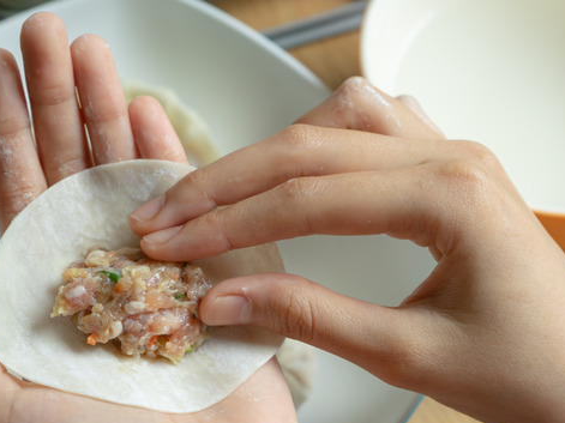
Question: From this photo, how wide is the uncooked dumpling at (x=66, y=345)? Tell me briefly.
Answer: Somewhere near 0.087 metres.

